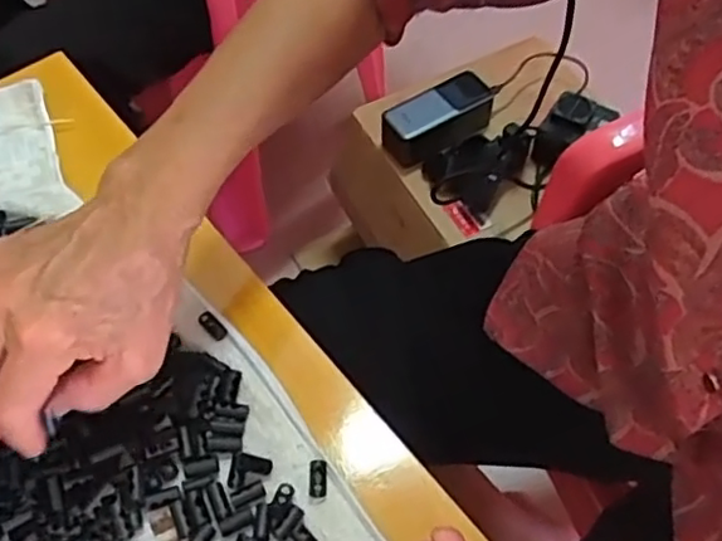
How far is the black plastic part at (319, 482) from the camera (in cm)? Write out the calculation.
Edges: (318, 459), (317, 500)
Real size ≈ 2.2 cm
Size in the image = √((318 − 317)² + (500 − 459)²) = 41 px
Focal length ≈ 740 px
Distance = focal length × real size / size in the image = 740 × 2.2 / 41 = 39.7 cm
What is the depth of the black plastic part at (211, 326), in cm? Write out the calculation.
Edges: (201, 313), (224, 338)
Real size ≈ 2.0 cm
Size in the image = √((224 − 201)² + (338 − 313)²) = 34 px
Distance = focal length × real size / size in the image = 740 × 2.0 / 34 = 43.5 cm
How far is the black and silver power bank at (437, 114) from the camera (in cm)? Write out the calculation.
Edges: (383, 147), (492, 92)
Real size ≈ 14.5 cm
Size in the image = √((492 − 383)² + (147 − 92)²) = 122 px
Distance = focal length × real size / size in the image = 740 × 14.5 / 122 = 88.0 cm
